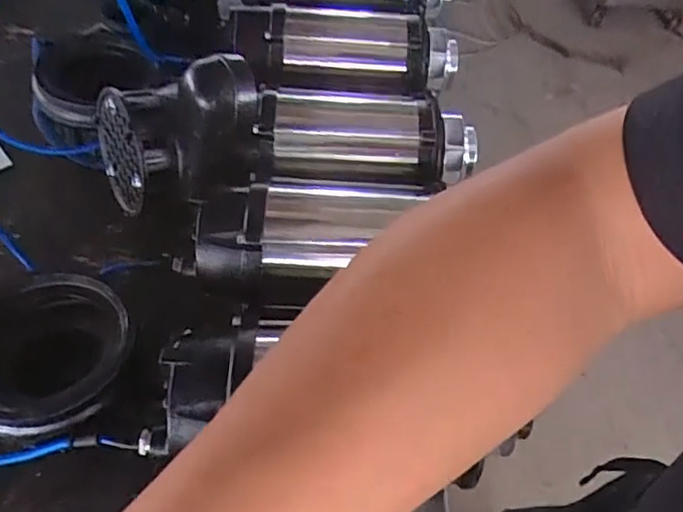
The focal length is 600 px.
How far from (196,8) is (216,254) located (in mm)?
508

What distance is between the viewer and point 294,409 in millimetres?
179

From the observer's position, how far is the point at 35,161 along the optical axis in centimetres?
72.0

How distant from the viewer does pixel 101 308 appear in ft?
1.822

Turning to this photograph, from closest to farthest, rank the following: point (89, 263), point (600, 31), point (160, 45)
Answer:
1. point (89, 263)
2. point (160, 45)
3. point (600, 31)

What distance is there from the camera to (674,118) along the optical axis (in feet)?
0.722

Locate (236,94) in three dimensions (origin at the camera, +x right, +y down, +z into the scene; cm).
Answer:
(-10.0, -15.4, 57.6)

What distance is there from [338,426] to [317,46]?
701mm

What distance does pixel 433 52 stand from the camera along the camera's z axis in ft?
2.605

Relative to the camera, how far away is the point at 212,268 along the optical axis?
59.4 centimetres

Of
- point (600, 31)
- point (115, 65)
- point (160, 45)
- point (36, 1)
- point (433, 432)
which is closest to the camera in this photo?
point (433, 432)

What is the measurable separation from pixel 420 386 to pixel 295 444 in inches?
1.73

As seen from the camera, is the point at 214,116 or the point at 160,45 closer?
the point at 214,116

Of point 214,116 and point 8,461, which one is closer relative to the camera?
point 8,461

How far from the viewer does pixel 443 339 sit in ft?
0.635

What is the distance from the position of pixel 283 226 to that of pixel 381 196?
0.104 m

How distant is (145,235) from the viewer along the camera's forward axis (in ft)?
2.255

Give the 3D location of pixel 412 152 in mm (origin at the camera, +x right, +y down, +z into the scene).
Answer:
(81, -118, 686)

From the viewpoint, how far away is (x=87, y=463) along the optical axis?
520 millimetres

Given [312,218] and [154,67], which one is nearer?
[312,218]

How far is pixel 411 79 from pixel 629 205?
0.648 metres

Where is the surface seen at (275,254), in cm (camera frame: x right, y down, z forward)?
(-6.4, -0.2, 58.4)

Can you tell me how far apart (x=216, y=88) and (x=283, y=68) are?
0.859 ft
